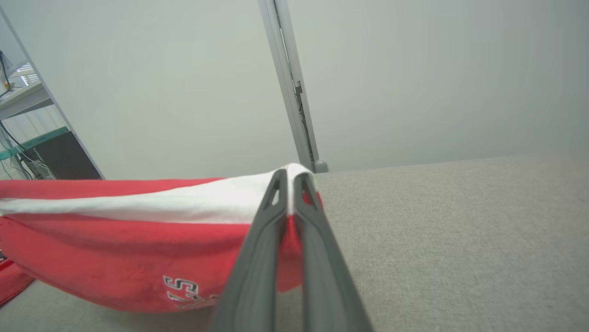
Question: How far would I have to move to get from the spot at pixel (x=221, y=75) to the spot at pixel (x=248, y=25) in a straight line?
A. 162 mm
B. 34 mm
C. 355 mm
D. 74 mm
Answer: A

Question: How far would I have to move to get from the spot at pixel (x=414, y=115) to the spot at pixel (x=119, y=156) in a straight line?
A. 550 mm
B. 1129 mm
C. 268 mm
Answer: B

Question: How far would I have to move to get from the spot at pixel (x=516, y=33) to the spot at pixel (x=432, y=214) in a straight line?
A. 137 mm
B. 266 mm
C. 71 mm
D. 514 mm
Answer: D

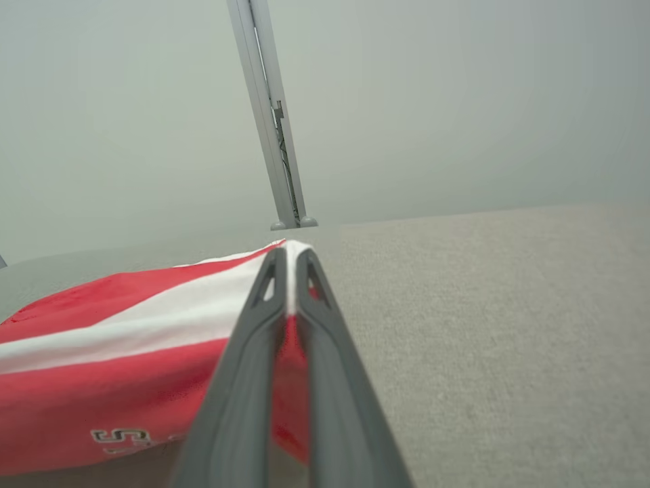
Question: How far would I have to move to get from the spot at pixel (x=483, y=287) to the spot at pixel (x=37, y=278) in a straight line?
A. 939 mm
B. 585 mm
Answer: B

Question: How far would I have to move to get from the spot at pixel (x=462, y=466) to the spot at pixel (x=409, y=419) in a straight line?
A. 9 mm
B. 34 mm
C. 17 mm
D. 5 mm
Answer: B

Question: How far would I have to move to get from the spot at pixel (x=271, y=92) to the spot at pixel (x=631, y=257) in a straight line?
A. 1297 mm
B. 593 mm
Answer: B

